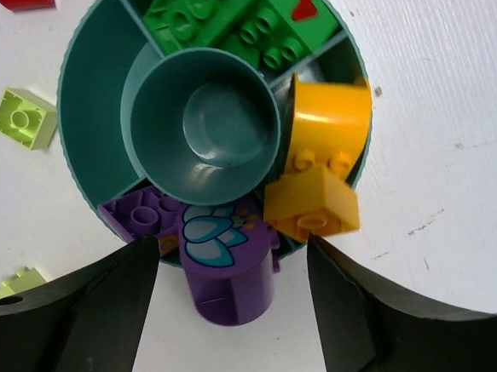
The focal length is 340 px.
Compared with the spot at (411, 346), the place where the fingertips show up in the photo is higher.
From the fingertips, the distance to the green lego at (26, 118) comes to 19.2 centimetres.
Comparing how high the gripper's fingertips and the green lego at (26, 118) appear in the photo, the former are lower.
